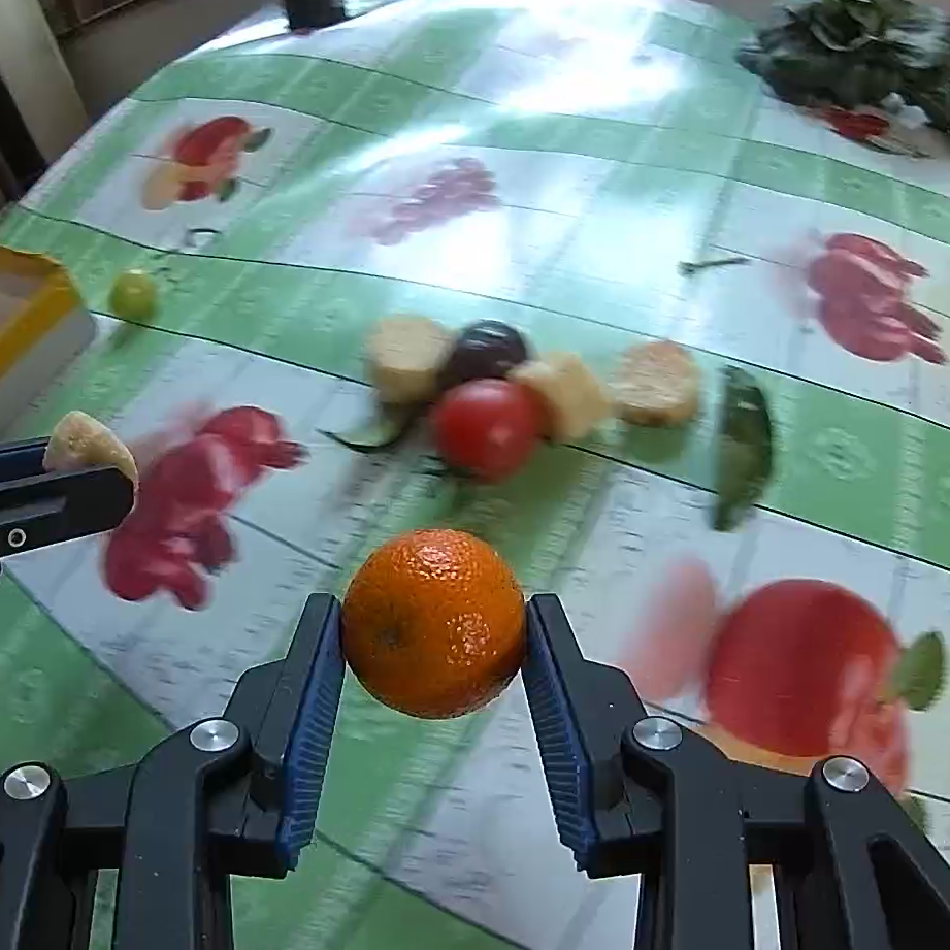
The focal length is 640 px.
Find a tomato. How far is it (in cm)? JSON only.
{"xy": [487, 425], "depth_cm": 18.1}
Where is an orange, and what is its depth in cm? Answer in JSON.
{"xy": [435, 607], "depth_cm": 10.5}
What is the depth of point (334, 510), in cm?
20.3
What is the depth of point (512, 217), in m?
0.29
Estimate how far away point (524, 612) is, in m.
0.11
